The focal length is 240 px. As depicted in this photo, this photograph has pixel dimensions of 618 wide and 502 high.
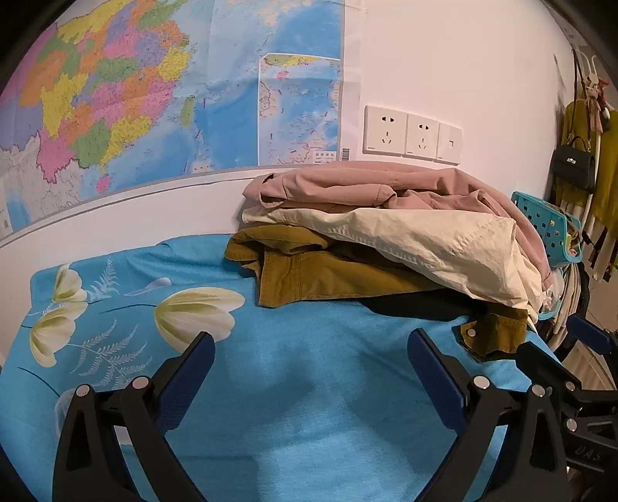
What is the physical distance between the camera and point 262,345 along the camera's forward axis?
258 millimetres

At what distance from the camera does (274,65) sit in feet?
0.85

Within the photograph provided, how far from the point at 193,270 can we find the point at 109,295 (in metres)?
0.18

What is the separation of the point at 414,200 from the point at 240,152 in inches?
10.28

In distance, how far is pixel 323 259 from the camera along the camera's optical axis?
0.29 m

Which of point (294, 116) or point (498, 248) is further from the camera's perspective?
point (294, 116)

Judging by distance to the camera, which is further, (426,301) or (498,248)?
(426,301)

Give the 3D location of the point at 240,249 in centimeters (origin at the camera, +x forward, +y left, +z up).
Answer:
(33.5, 10.2, 2.4)

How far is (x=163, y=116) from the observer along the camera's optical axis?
255 mm

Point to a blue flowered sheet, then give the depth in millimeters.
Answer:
(309, 386), 217 millimeters

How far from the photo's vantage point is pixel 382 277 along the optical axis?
0.883 ft

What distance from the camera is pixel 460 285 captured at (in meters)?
0.22

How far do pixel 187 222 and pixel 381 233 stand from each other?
0.31 m

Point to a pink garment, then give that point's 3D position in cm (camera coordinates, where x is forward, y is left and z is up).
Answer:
(367, 185), at (26.7, -6.9, 9.6)

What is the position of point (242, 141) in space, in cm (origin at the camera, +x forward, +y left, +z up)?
(31.6, 10.3, 19.0)

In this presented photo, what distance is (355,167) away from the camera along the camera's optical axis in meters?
0.29

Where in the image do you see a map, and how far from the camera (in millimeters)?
[154, 96], 231 millimeters

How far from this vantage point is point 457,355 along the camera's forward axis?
0.784ft

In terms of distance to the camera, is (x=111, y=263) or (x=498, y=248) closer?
(x=498, y=248)

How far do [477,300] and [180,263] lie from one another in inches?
18.60
